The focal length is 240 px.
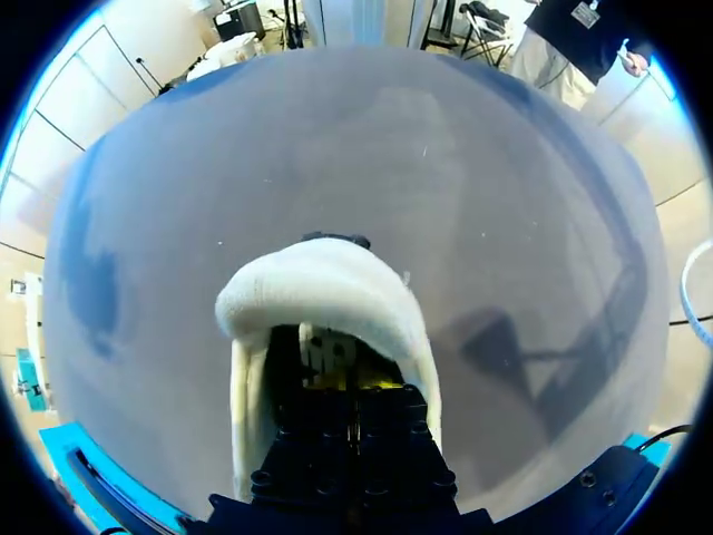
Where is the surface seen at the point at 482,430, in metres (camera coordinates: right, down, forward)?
(0.103, 0.126, 0.136)

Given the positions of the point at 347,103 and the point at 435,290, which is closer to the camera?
the point at 435,290

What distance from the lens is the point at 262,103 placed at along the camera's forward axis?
194mm

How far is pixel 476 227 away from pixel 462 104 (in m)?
0.16

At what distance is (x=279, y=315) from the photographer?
0.07 metres

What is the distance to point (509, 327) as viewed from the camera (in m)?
0.15

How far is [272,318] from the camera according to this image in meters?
0.07

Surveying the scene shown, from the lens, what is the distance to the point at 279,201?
17.1 cm

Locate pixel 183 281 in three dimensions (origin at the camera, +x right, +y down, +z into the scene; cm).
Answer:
(-14.5, 0.7, 16.2)

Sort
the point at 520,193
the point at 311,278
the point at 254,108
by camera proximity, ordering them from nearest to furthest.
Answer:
1. the point at 311,278
2. the point at 520,193
3. the point at 254,108

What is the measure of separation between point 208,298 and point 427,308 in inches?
6.46

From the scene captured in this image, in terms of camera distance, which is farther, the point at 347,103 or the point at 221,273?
the point at 347,103

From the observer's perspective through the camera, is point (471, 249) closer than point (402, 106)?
Yes

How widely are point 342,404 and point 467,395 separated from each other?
0.12 metres

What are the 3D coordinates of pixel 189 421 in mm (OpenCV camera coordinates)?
(-147, 133, 140)

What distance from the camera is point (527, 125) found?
189mm

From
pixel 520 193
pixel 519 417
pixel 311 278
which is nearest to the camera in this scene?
pixel 311 278

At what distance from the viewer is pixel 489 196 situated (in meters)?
0.17

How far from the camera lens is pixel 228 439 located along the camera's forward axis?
5.43 inches

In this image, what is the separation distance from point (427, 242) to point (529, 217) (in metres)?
0.11

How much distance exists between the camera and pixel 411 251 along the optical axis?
0.533ft

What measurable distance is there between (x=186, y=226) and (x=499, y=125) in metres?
0.34
